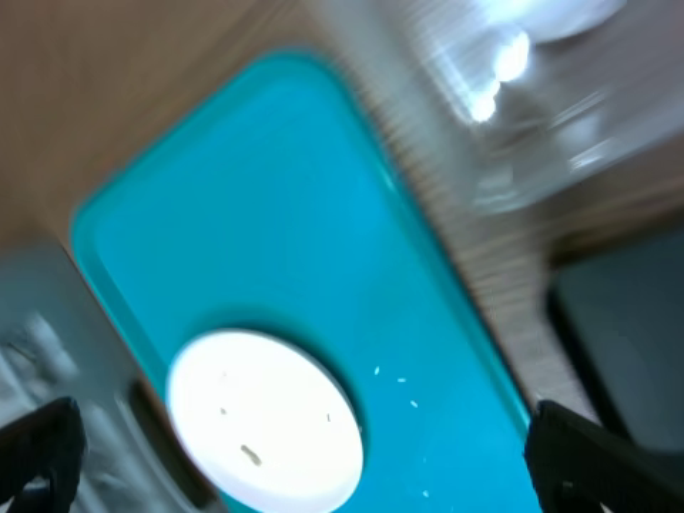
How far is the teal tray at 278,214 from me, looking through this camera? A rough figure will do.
14 inches.
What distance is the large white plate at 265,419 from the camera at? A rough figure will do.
16 inches from the camera.
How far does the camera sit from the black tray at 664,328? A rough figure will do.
Maybe 12 inches.
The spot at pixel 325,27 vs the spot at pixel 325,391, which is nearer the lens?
The spot at pixel 325,27 is closer.
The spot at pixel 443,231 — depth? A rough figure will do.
It's 13 inches away.
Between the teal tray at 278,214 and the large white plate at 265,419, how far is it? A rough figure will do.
I get 8 inches.
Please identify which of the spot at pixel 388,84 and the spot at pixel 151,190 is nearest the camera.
I'd say the spot at pixel 388,84.
